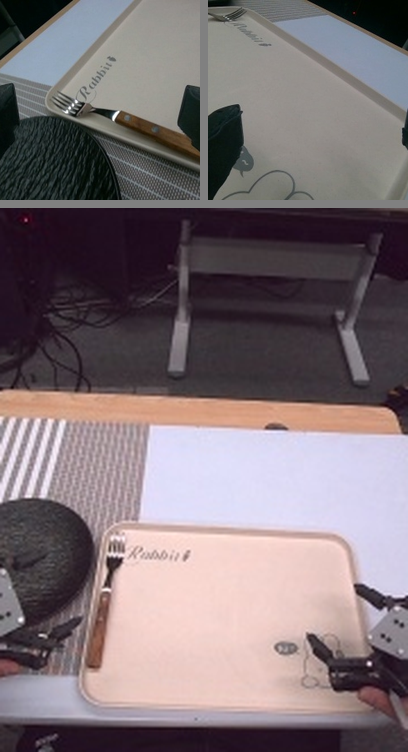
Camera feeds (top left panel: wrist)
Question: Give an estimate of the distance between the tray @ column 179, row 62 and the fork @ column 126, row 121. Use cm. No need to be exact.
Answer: 12

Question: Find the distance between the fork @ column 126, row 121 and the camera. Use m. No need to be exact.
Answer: 0.17

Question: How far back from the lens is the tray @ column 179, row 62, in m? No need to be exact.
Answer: 0.23

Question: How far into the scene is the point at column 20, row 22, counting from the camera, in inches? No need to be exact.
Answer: 67

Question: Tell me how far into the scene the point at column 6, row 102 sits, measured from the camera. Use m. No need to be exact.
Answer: 0.08

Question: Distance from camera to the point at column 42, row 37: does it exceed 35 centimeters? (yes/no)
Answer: Yes.

